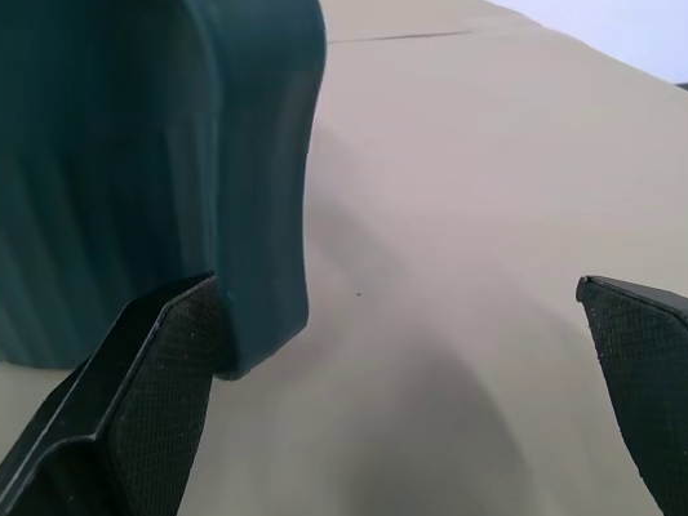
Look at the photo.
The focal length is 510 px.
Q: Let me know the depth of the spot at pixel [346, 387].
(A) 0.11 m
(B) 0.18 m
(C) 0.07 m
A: (A)
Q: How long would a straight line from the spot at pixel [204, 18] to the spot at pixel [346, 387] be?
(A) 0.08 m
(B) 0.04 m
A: (A)
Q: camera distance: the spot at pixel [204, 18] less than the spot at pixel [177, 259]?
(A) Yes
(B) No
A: (A)
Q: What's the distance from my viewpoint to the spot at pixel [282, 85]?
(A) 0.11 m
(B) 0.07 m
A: (B)
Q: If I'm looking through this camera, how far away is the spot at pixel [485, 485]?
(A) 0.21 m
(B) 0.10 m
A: (B)
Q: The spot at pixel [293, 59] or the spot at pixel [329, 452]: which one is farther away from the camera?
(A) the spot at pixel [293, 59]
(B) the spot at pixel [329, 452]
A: (B)
